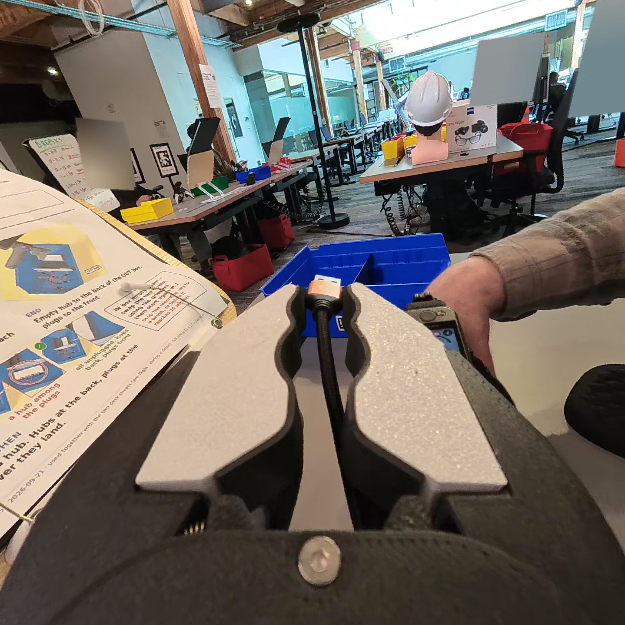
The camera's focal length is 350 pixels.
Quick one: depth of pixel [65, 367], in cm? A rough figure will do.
25 cm.
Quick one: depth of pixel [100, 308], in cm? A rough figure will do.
30 cm.
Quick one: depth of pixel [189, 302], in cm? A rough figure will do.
34 cm.
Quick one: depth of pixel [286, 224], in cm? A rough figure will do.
369 cm.
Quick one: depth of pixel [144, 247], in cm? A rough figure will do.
39 cm.
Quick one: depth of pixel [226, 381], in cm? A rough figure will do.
8 cm.
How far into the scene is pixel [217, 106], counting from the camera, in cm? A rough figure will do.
433 cm.
